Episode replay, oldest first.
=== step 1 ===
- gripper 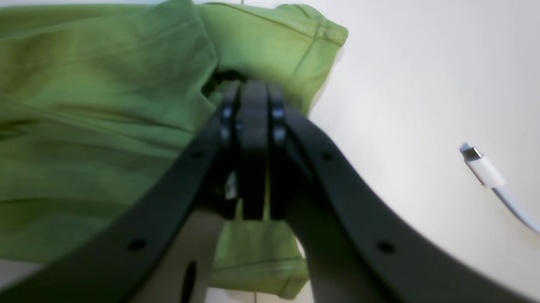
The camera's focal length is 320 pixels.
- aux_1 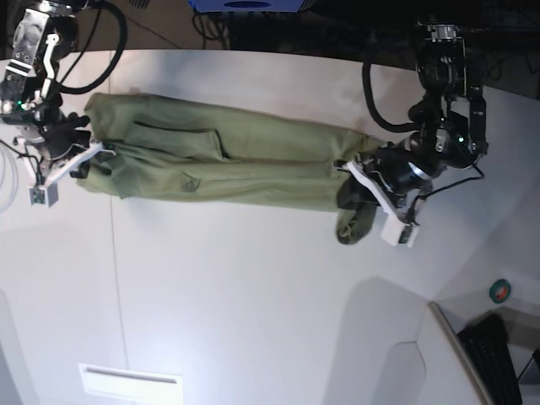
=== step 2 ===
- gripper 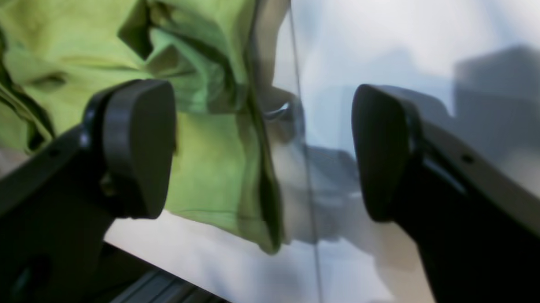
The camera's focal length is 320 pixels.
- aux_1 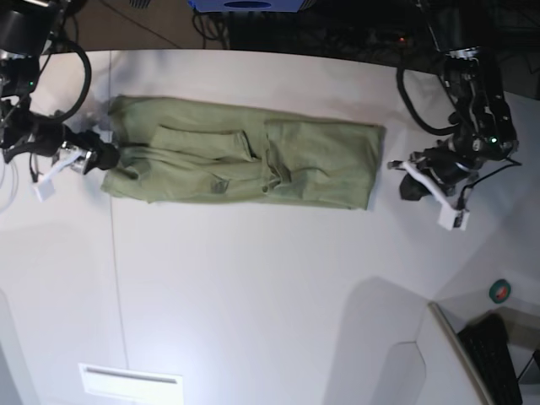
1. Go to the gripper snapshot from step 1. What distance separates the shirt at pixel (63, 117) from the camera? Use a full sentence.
The depth of the shirt at pixel (63, 117) is 6 inches.
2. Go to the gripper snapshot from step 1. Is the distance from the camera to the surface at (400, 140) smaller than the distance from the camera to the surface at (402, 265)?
nope
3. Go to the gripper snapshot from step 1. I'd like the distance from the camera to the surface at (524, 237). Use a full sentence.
The distance between the lens and the surface at (524, 237) is 8 inches.
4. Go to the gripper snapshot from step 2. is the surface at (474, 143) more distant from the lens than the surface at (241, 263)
nope
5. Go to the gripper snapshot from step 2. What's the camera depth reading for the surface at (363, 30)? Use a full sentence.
The z-distance from the camera to the surface at (363, 30) is 5 inches.
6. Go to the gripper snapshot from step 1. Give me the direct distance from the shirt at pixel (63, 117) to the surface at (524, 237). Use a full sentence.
The straight-line distance between the shirt at pixel (63, 117) and the surface at (524, 237) is 11 inches.
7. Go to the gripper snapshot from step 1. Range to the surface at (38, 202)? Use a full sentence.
Relative to the camera, the surface at (38, 202) sits at a depth of 7 inches.
